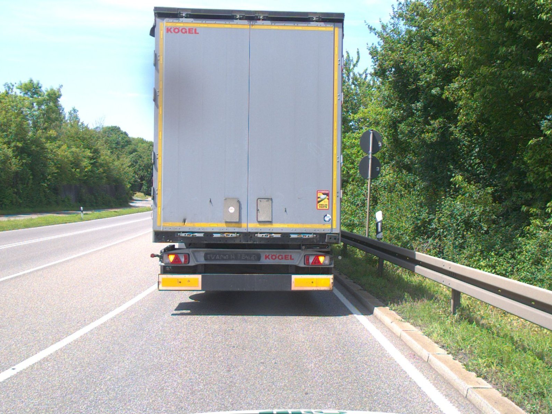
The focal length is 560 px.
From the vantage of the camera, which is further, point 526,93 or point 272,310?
point 526,93

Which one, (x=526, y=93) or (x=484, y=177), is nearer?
(x=526, y=93)

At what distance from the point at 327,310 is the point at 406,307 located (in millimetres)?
1115

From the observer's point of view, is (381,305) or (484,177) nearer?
(381,305)

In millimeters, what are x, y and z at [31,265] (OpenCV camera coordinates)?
(-5704, 1293, 12978)

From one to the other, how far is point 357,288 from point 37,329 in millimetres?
5164

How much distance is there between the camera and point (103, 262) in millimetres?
13705

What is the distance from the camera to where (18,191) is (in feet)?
173

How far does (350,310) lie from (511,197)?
5.47 metres

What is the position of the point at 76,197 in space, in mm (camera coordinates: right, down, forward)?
(-26866, -1234, 74846)

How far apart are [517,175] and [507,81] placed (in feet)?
7.69

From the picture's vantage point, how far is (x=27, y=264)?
43.6ft

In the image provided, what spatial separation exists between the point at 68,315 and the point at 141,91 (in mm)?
3003

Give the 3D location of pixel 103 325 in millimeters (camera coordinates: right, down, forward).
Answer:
(-2109, 1376, 6815)

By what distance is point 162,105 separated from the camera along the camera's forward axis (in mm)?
7380

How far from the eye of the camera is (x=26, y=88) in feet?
209

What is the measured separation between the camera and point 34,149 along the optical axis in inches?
2081

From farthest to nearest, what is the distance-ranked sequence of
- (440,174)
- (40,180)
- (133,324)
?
1. (40,180)
2. (440,174)
3. (133,324)

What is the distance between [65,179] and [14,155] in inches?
653

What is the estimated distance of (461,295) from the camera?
700 cm

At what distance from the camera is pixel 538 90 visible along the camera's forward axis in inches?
378

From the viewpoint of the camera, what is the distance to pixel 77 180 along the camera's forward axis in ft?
242

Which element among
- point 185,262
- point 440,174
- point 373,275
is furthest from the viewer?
point 440,174
